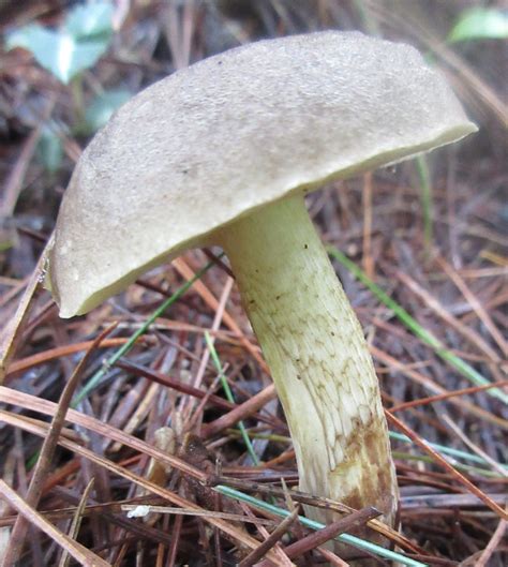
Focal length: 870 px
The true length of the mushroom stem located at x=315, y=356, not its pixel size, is 48 millimetres.
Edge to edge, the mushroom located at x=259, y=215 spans 62 millimetres.
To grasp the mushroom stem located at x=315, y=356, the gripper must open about 14 millimetres.
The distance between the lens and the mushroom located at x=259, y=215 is 120 millimetres.
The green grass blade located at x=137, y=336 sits 146 millimetres from the camera.
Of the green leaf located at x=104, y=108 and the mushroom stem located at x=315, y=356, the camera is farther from the green leaf.
